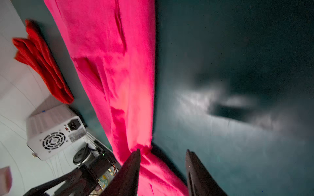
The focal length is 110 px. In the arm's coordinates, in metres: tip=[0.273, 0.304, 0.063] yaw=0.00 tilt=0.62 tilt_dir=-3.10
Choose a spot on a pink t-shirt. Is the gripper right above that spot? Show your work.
Pink t-shirt: at (110, 68)
Where the gripper would land: (185, 123)
Error right in the picture: about -0.113 m
Error up in the picture: about 0.049 m
Picture right, in the arm's axes = (cos(yaw), sin(yaw)) = (cos(0.00), sin(0.00)) = (1.000, 0.000)
Picture up, in the arm's axes = (-sin(yaw), cos(yaw)) = (0.000, 1.000)
Move = error right * picture right + error up * picture up = -0.113 * (1.000, 0.000) + 0.049 * (0.000, 1.000) = (-0.113, 0.049) m
Goal = tip + move = (0.273, 0.304) + (-0.113, 0.049) = (0.160, 0.353) m
Length of the move = sqrt((-0.113)^2 + 0.049^2) = 0.123 m
Lined up (within 0.02 m)? 0.123 >= 0.02, so no
